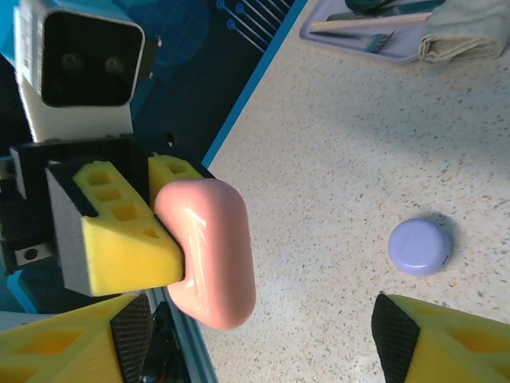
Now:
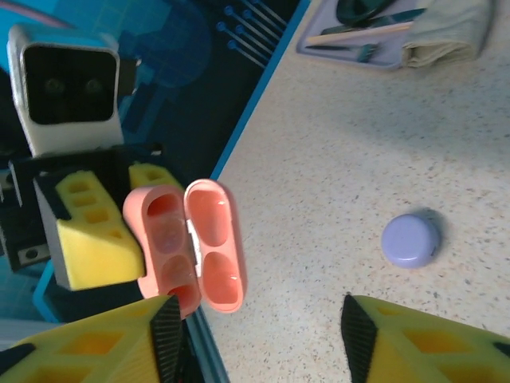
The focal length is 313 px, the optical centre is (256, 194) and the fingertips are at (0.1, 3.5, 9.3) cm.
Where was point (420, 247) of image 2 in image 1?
[431, 254]
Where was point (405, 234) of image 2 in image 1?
[415, 239]
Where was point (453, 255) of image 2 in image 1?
[464, 265]
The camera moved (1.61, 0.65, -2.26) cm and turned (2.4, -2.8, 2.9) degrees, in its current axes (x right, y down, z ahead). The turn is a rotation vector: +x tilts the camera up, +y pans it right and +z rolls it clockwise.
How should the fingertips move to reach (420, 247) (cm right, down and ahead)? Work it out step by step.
Match in image 1: (431, 254)
Lens distortion: small
With the camera's turn undone = (431, 254) rotated by (-2.4, 2.8, -2.9) degrees = (457, 260)
Disparity in x = 457 − 420 = 37 px
Pixels from centre = 457 − 256 = 201 px
Depth = (focal length × move right − pixels from centre × move ahead) / disparity = (313 × 1.61 − 201 × (-2.26)) / 37 = (503.93 − (-454.26)) / 37 = 958.19 / 37 = 25.9 cm
Right of the camera = (x − centre x) × depth / focal length = (420 − 256) × 25.9 / 313 = 13.6 cm
Down from the camera = (y − centre y) × depth / focal length = (247 − 194) × 25.9 / 313 = 4.4 cm
From the fingertips = (right, down, depth) − fingertips = (13.6, 4.4, 25.9) − (0.1, 3.5, 9.3) = (13.5, 0.9, 16.6) cm
Between the fingers? no
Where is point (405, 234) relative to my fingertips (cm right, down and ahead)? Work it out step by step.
Match in image 1: (415, 239)
Lens distortion: small
With the camera's turn undone = (415, 239) rotated by (-2.4, 2.8, -2.9) degrees = (438, 245)
Disparity in x = 438 − 405 = 33 px
Pixels from centre = 438 − 256 = 182 px
Depth = (focal length × move right − pixels from centre × move ahead) / disparity = (313 × 1.61 − 182 × (-2.26)) / 33 = (503.93 − (-411.32)) / 33 = 915.25 / 33 = 27.7 cm
Right of the camera = (x − centre x) × depth / focal length = (405 − 256) × 27.7 / 313 = 13.2 cm
Down from the camera = (y − centre y) × depth / focal length = (234 − 194) × 27.7 / 313 = 3.5 cm
From the fingertips = (right, down, depth) − fingertips = (13.2, 3.5, 27.7) − (0.1, 3.5, 9.3) = (13.1, 0.0, 18.4) cm
Between the fingers? no
